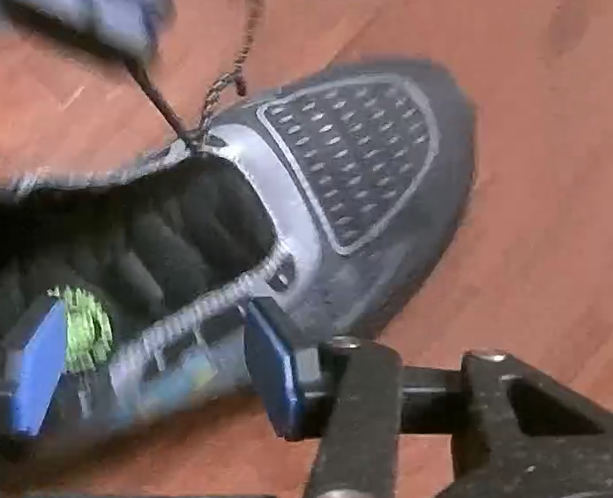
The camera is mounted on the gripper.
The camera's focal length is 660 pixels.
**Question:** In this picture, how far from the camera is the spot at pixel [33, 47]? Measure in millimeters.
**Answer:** about 325 mm

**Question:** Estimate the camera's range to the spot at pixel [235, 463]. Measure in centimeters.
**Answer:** about 27.7 cm

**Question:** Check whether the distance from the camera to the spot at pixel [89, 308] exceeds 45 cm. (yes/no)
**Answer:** no

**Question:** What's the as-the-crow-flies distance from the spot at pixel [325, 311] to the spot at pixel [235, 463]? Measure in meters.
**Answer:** about 0.084 m

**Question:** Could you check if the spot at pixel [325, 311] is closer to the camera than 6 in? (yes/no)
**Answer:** no

